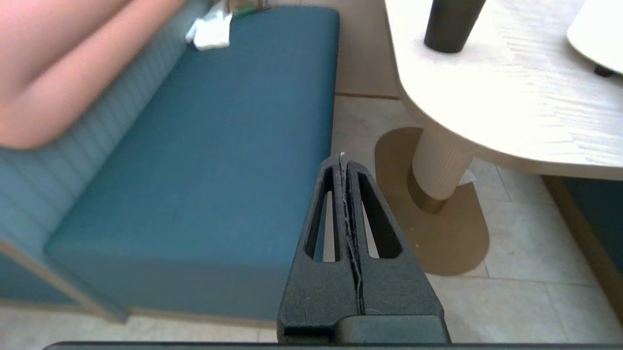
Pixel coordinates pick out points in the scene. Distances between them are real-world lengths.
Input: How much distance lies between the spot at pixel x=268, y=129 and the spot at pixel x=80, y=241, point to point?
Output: Approx. 47.3cm
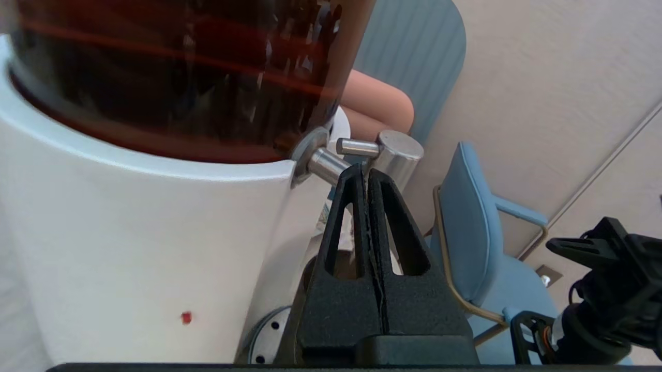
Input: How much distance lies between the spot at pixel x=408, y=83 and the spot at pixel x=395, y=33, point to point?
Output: Approx. 15.5cm
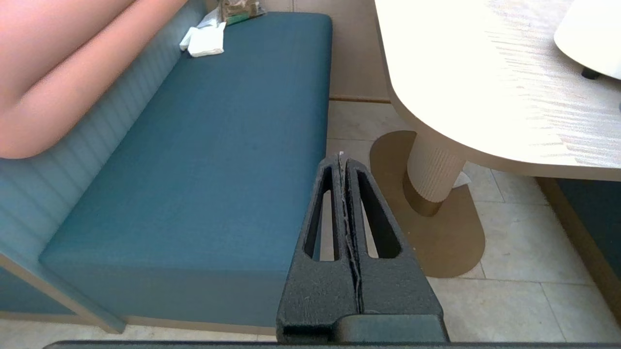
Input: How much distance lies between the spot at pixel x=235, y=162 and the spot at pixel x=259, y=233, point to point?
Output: Approx. 21.0cm
